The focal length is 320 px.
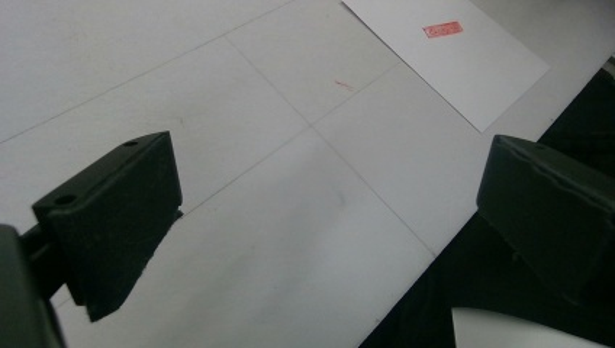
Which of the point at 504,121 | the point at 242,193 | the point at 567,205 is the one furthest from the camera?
the point at 504,121

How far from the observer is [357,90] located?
0.22 m

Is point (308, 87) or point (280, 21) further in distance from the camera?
point (280, 21)

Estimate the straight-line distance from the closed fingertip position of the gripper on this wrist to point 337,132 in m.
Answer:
0.10

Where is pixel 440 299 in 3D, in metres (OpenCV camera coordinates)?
(0.077, 0.073, 0.181)

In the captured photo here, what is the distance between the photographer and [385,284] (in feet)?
0.56

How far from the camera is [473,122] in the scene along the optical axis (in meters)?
0.22

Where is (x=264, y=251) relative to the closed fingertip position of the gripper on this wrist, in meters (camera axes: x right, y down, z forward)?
(-0.027, 0.045, 0.058)

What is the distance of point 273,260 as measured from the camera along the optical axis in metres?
0.17

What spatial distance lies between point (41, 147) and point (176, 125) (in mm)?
70

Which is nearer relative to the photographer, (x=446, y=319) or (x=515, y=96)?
(x=446, y=319)

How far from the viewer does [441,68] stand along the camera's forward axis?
238 millimetres

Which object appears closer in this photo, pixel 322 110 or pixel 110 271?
pixel 110 271

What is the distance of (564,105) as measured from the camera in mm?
245

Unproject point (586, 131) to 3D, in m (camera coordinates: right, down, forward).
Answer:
(0.224, -0.035, 0.250)

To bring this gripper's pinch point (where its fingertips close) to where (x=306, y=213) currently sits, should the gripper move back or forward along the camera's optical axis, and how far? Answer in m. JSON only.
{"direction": "forward", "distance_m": 0.070}

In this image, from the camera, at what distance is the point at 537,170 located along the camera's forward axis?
7.0 cm

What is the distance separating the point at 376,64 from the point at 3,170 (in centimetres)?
23.2

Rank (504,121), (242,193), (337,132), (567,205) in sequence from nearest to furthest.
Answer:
(567,205), (242,193), (337,132), (504,121)

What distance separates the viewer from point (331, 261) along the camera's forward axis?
169 millimetres

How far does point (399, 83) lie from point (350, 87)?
0.125ft

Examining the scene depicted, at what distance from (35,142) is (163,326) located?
0.399ft

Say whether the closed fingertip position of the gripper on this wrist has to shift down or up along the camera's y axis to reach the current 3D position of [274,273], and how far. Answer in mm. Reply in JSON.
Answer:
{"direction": "down", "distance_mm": 56}

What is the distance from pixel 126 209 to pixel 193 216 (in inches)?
4.06

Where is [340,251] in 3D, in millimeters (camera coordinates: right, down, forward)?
(18, 42, 172)

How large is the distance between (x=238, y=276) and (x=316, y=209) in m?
0.06

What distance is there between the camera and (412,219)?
7.35 inches
